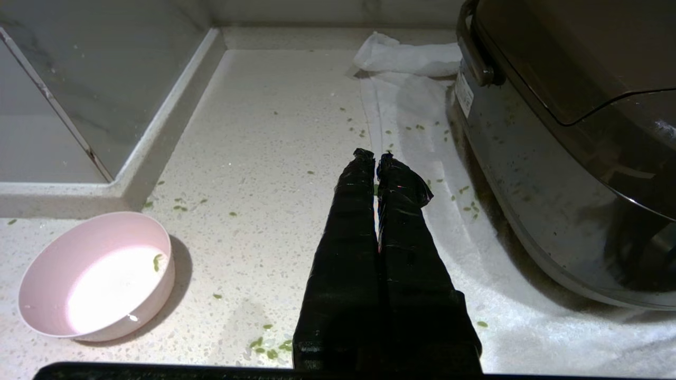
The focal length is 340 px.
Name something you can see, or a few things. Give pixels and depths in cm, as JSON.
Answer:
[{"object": "worktop", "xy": [274, 116], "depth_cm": 44.3}, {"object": "bowl", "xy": [97, 275], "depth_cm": 30.4}]

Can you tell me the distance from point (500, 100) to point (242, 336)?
29.7 cm

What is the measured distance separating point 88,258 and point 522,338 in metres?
0.382

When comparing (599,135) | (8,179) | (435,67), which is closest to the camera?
(599,135)

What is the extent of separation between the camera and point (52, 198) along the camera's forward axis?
0.318 metres

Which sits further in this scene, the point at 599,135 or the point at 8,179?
the point at 8,179

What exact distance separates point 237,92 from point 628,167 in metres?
0.432

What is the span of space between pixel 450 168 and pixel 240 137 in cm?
25.2

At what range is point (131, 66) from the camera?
0.341m

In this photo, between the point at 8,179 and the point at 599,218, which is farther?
the point at 8,179

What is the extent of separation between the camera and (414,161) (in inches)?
15.80

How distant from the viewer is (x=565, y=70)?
0.235 m

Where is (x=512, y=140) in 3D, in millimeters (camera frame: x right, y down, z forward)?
(149, -47, 293)

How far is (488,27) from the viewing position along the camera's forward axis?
0.305m

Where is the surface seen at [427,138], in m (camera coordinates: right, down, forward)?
(0.110, -0.070, 0.426)

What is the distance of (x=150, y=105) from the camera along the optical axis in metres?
0.373

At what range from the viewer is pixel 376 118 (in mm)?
447

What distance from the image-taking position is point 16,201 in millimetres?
328
